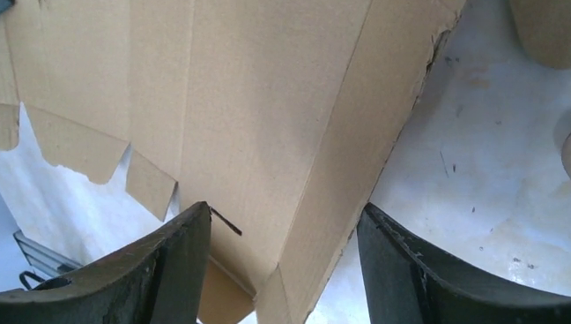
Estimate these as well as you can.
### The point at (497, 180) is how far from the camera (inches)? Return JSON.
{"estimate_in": 5.4}

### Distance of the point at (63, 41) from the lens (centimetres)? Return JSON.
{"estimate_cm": 24.5}

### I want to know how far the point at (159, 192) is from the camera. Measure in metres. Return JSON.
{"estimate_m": 0.283}

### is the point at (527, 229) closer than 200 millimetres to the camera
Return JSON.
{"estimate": true}

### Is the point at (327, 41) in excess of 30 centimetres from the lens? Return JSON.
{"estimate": false}

